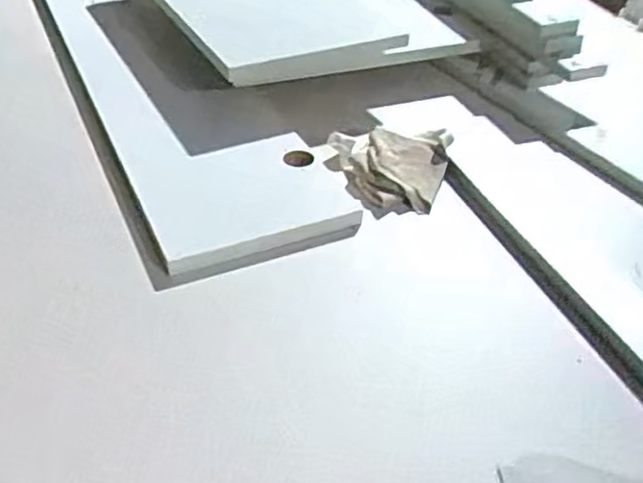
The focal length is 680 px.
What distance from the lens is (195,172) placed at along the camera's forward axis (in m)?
0.854

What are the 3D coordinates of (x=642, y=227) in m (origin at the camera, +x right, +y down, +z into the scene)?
(0.435, -0.019, 0.923)

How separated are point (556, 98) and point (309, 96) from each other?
1.216 ft

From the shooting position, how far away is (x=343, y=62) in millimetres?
924

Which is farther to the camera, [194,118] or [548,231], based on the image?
[194,118]

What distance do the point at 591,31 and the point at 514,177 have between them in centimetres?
22.0

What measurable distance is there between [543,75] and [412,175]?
30.7cm

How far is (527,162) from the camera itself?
931 millimetres

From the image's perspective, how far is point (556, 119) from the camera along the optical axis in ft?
3.461

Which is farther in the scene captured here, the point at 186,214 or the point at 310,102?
the point at 310,102

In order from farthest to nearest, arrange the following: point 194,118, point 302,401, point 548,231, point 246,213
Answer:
1. point 194,118
2. point 548,231
3. point 246,213
4. point 302,401

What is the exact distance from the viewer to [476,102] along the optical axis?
3.473 feet

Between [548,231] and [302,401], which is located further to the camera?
[548,231]

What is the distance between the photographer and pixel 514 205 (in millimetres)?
959

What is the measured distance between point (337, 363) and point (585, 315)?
0.862ft

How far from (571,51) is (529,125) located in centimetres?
16.2

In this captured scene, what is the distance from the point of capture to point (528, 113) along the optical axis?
1.045m

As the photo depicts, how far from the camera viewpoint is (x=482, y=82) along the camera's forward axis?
102.0 centimetres

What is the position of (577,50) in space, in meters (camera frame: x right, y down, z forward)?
(0.349, -0.260, 0.930)

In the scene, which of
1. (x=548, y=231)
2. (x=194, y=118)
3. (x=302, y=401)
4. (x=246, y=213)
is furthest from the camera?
(x=194, y=118)

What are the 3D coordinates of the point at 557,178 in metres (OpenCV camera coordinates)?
(0.325, -0.086, 0.935)

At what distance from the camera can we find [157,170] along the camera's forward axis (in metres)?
0.892

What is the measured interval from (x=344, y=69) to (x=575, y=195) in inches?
14.25
